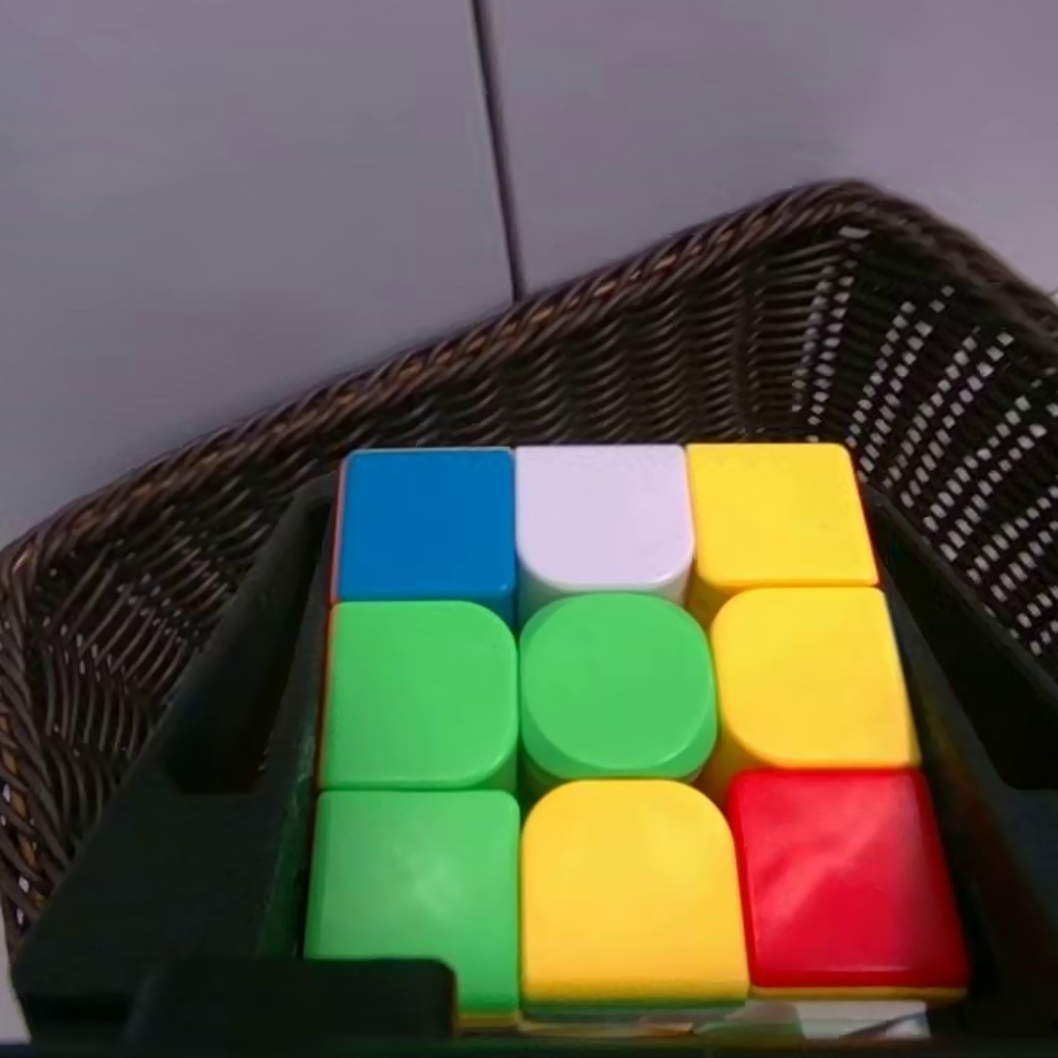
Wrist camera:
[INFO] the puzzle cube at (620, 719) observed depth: 83 mm
